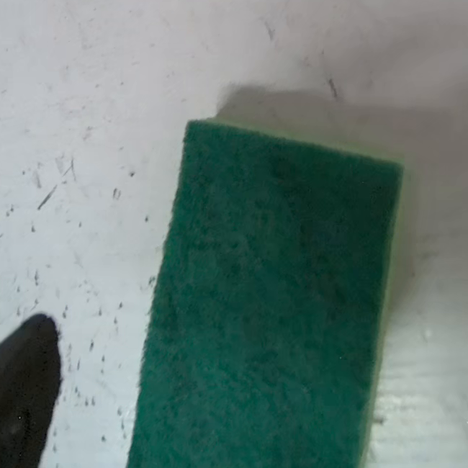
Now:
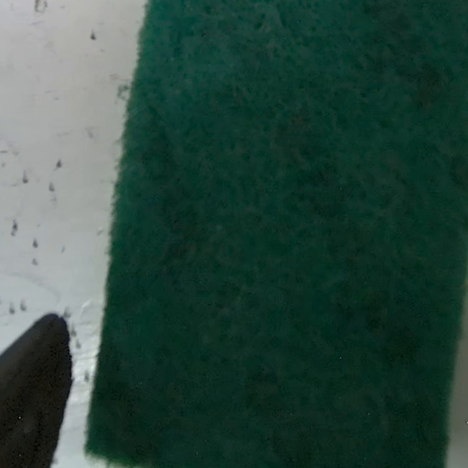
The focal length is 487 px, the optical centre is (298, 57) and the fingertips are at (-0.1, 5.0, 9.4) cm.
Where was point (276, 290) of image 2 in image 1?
[236, 432]
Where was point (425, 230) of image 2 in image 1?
[331, 407]
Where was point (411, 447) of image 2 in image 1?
out of view
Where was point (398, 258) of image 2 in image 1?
[313, 424]
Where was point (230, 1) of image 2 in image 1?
[218, 228]
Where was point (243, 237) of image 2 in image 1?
[217, 391]
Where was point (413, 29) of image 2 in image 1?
[330, 263]
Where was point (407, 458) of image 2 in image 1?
out of view
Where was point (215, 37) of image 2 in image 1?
[208, 251]
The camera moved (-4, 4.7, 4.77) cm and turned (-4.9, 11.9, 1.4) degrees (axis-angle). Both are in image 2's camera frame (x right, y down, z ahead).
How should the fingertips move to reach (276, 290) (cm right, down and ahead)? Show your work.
In image 1: (236, 432)
Lens distortion: small
Without the rotation = (236, 432) rotated by (4.9, -11.9, -1.4) degrees = (145, 387)
Shift in x = 145 − 276 = -131 px
Pixels from centre = 145 − 298 = -153 px
Depth = (focal length × move right − pixels from centre × move ahead) / shift = (487 × (-4) − (-153) × 4.77) / (-131) = (-1948 − (-729.81)) / (-131) = -1218.19 / (-131) = 9.3 cm
Right of the camera ≈ -0.4 cm
Down from the camera ≈ 4.2 cm
Offset = (right, down, depth) − fingertips = (-0.4, 4.2, 9.3) − (-0.1, 5.0, 9.4) = (-0.3, -0.8, -0.1) cm
Between the fingers? yes
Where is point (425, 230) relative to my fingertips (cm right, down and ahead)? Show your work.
In image 1: (331, 407)
Lens distortion: small
Without the rotation = (331, 407) rotated by (4.9, -11.9, -1.4) degrees = (238, 349)
Shift in x = 238 − 425 = -187 px
Pixels from centre = 238 − 298 = -60 px
Depth = (focal length × move right − pixels from centre × move ahead) / shift = (487 × (-4) − (-60) × 4.77) / (-187) = (-1948 − (-286.2)) / (-187) = -1661.8 / (-187) = 8.9 cm
Right of the camera ≈ 2.3 cm
Down from the camera ≈ 3.0 cm
Offset = (right, down, depth) − fingertips = (2.3, 3.0, 8.9) − (-0.1, 5.0, 9.4) = (2.4, -2.0, -0.5) cm
Between the fingers? no
